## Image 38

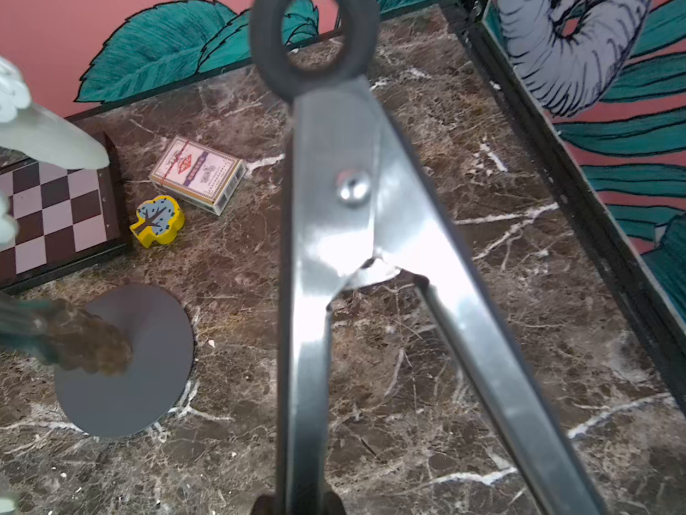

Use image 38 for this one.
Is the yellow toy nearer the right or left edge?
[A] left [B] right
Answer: A
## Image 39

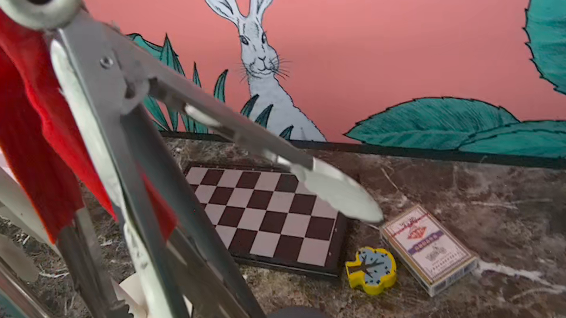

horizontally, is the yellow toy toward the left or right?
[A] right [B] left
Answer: A
